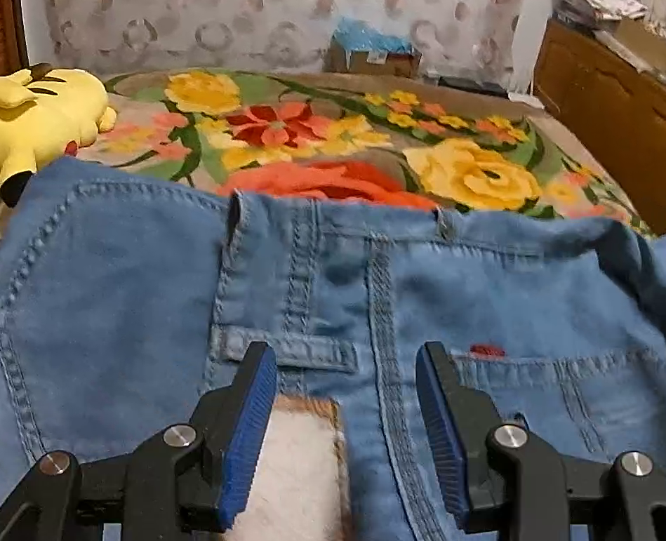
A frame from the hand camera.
Operator: From where the camera sits, does point (x=498, y=1) lie nearer than point (x=436, y=355)? (Y/N)
Robot: N
Operator: how far apart point (x=658, y=107) and point (x=286, y=208)
[cm] Answer in a sentence.
Robot: The 3D distance between point (x=658, y=107) and point (x=286, y=208) comes to 164.8 cm.
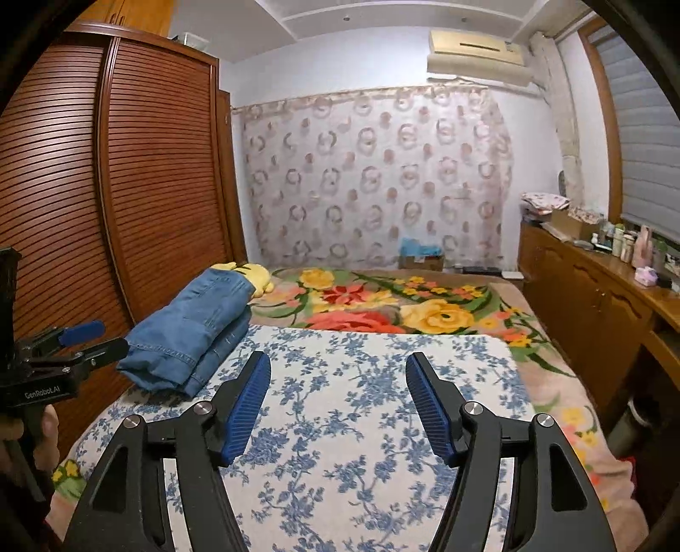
Operator: From where the camera sits, does point (x=413, y=348) lie nearer than point (x=314, y=197)? (Y/N)
Robot: Y
Operator: how far apart point (x=314, y=197) and point (x=483, y=208)
[cm] Answer in a sentence.
Robot: The 3D distance between point (x=314, y=197) and point (x=483, y=208) comes to 134.0 cm.
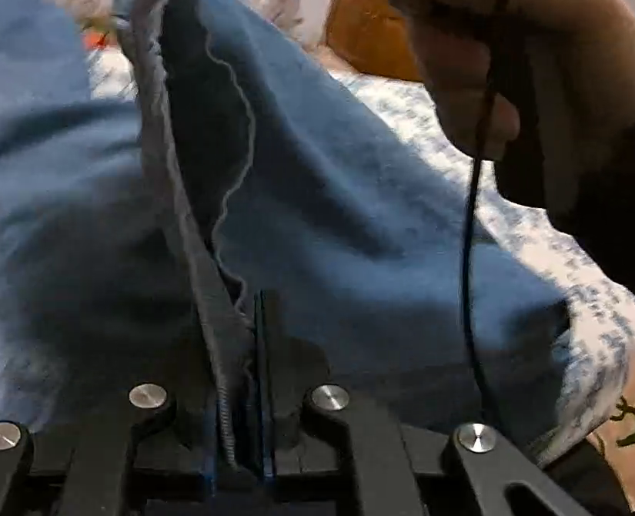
Operator: From where the camera sits, does point (x=53, y=154) lie nearer than point (x=212, y=464)? (Y/N)
Robot: N
Operator: how far apart point (x=53, y=154) and point (x=369, y=312)
[cm] Answer in a sentence.
Robot: The 3D distance between point (x=53, y=154) and point (x=369, y=312) comes to 18.2 cm.
